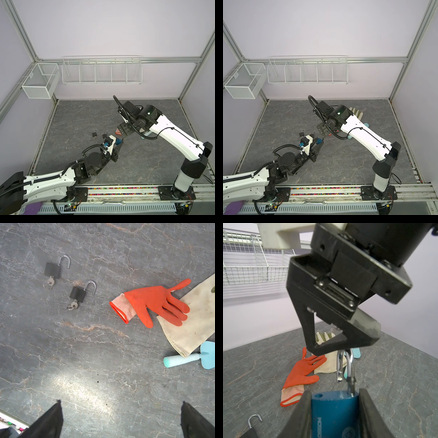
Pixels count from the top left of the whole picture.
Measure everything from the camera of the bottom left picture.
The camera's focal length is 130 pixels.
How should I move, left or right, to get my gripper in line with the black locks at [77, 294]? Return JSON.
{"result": "left"}
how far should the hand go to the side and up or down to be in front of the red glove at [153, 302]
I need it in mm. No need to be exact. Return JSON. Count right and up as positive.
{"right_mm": 83, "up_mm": 10}
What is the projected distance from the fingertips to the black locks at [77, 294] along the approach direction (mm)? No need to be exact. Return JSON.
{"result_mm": 272}
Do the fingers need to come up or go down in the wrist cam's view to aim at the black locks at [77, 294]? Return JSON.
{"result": "up"}
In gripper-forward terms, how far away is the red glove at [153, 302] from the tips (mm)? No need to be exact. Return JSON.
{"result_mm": 266}
